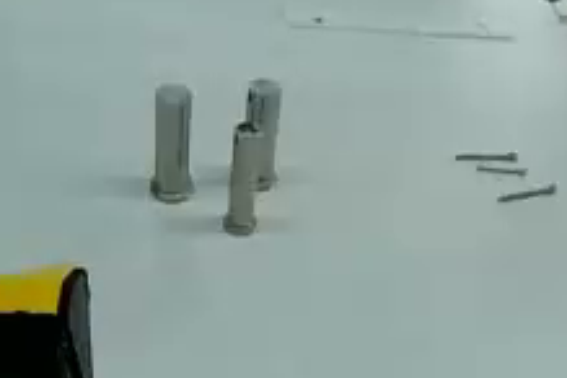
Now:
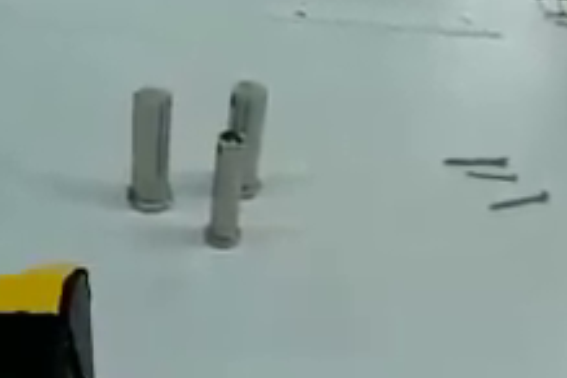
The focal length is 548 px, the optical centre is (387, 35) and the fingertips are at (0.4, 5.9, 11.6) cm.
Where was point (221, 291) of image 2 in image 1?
[236, 282]
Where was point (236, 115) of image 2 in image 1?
[252, 109]
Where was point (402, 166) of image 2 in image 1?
[416, 163]
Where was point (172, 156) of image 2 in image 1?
[192, 150]
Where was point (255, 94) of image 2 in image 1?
[269, 91]
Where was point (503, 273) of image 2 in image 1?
[511, 263]
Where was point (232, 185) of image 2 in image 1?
[248, 176]
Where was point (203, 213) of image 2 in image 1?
[222, 203]
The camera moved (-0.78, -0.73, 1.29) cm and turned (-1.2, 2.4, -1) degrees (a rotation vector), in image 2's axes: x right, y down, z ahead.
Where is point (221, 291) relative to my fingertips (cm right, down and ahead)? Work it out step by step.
Same point in image 1: (236, 282)
Lens distortion: too large to triangulate
Estimated depth ≈ 22.4 cm
Right of the camera ≈ -7.6 cm
Down from the camera ≈ 11.8 cm
From the fingertips = (right, down, depth) - fingertips = (-7.6, 11.8, 22.4) - (0.4, 5.9, 11.6) = (-8.0, 5.9, 10.8) cm
Between the fingers? no
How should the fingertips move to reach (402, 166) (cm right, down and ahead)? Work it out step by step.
Same point in image 1: (416, 163)
Lens distortion: small
With the camera's turn undone = (416, 163) rotated by (1.2, -2.4, 1) degrees = (391, 151)
Parallax in y = 151 - 166 = -15 px
Pixels from centre = 151 - 35 = 116 px
Depth = (focal length · move down - pixels from centre · move ahead) / parallax = (548 · (-0.73) - 116 · 1.29) / (-15) = (-400.04 - 149.64) / (-15) = -549.68 / (-15) = 36.6 cm
Right of the camera ≈ 1.0 cm
Down from the camera ≈ 9.0 cm
From the fingertips = (right, down, depth) - fingertips = (1.0, 9.0, 36.6) - (0.4, 5.9, 11.6) = (0.6, 3.1, 25.0) cm
Between the fingers? no
